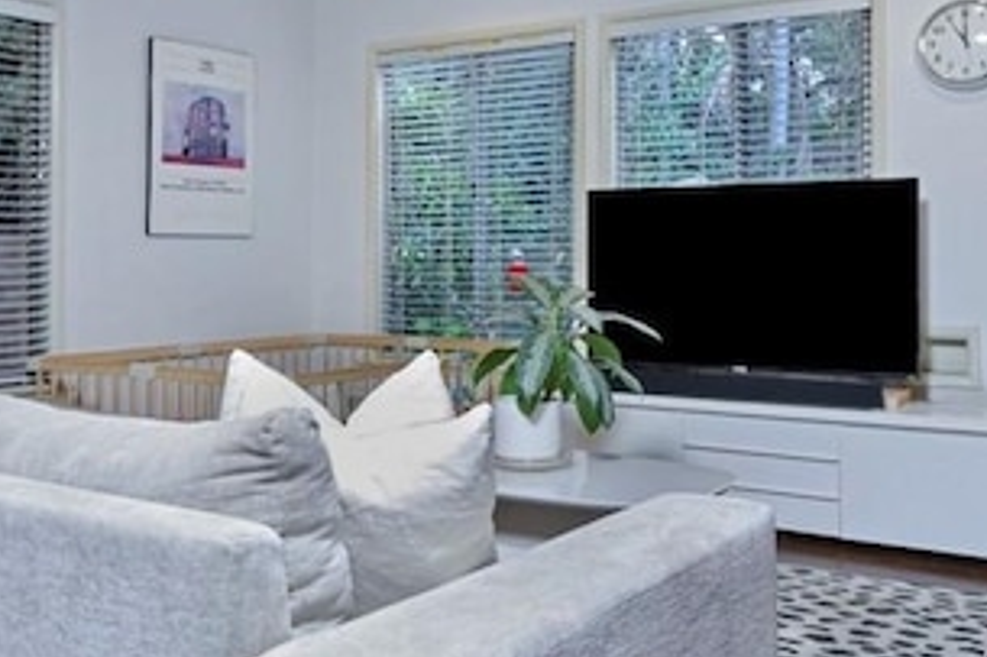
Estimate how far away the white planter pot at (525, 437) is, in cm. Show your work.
Endpoints: (492, 433), (567, 433)
Actual size ≈ 21.4 cm
Size in pixels = 567 - 492 = 75 px
Focal length ≈ 1130 px
Distance = focal length · actual size / size in pixels = 1130 · 21.4 / 75 = 322.4 cm
